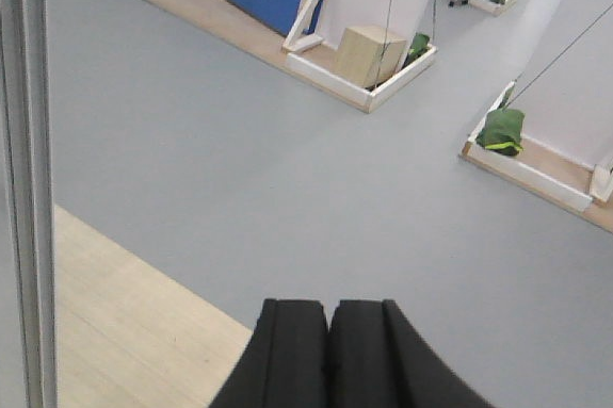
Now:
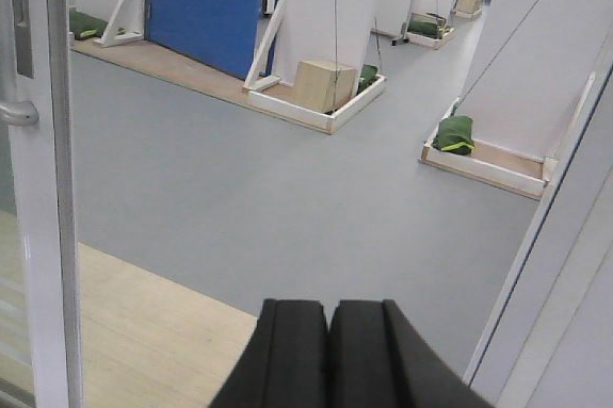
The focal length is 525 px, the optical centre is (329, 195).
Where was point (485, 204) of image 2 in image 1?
[524, 216]
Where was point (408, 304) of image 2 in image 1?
[425, 334]
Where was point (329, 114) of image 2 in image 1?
[370, 90]
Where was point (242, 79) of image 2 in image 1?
[283, 35]
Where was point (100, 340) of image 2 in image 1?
[91, 347]
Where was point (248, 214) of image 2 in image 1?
[268, 205]
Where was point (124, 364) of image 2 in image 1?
[112, 381]
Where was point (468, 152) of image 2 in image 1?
[514, 154]
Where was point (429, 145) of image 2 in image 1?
[472, 140]
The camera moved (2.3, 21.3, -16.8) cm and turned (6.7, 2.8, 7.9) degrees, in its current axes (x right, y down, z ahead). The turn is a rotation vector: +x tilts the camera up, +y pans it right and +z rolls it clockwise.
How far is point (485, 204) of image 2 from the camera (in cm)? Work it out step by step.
Same point in image 1: (524, 216)
Lens distortion: small
Without the rotation = (524, 216) rotated by (-6.7, -2.8, -7.9) degrees = (502, 252)
Disparity in y = 252 − 204 = 48 px
Pixels from centre = 252 − 195 = 57 px
Depth = (focal length × move down − pixels from centre × move ahead) / disparity = (525 × 21.3 − 57 × (-16.8)) / 48 = (11182.5 − (-957.6)) / 48 = 12140.1 / 48 = 252.9 cm
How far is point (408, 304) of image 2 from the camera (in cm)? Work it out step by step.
Same point in image 1: (425, 334)
Lens distortion: small
Without the rotation = (425, 334) rotated by (-6.7, -2.8, -7.9) degrees = (425, 387)
Disparity in y = 387 − 304 = 83 px
Pixels from centre = 387 − 195 = 192 px
Depth = (focal length × move down − pixels from centre × move ahead) / disparity = (525 × 21.3 − 192 × (-16.8)) / 83 = (11182.5 − (-3225.6)) / 83 = 14408.1 / 83 = 173.6 cm
